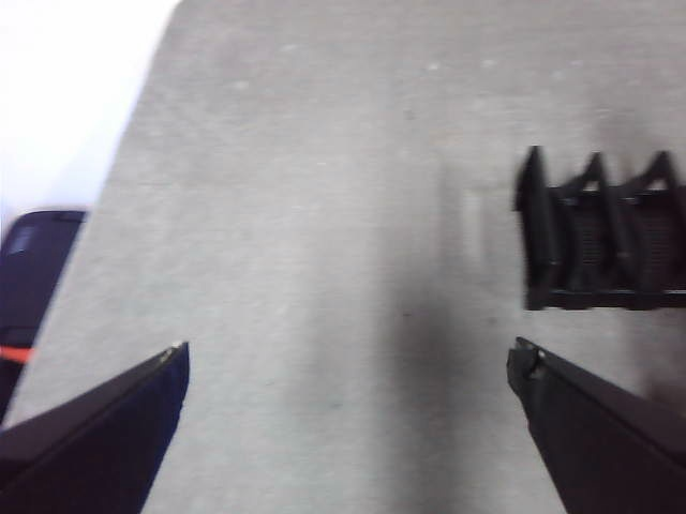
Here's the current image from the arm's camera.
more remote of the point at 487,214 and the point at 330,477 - The point at 487,214.
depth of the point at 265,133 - 58.2cm.
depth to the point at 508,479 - 36.4cm.
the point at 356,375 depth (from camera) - 41.7cm.
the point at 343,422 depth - 39.8cm.
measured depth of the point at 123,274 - 49.7cm.
